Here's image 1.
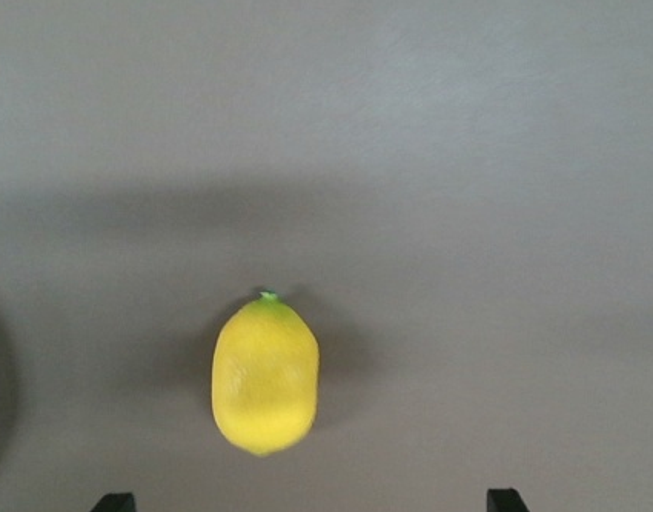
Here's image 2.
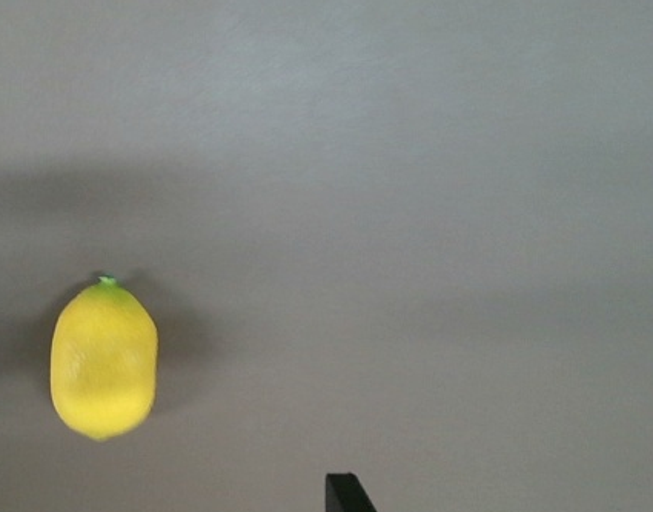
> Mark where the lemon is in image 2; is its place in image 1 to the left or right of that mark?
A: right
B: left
A
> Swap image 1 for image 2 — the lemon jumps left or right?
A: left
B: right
A
